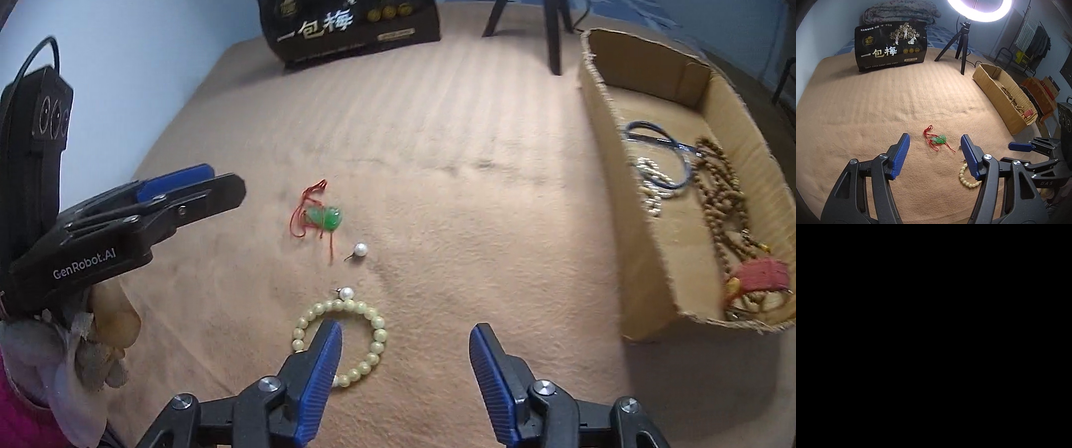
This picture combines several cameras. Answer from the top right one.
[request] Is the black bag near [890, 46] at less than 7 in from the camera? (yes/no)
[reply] no
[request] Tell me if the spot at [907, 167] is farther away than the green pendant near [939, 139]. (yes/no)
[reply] no
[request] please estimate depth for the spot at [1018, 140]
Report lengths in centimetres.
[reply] 24.0 cm
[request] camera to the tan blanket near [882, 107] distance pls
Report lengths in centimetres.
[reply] 21.6 cm
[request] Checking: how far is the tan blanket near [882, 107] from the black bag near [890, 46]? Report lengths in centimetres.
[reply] 19.4 cm
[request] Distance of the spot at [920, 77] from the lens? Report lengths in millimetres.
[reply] 308 mm
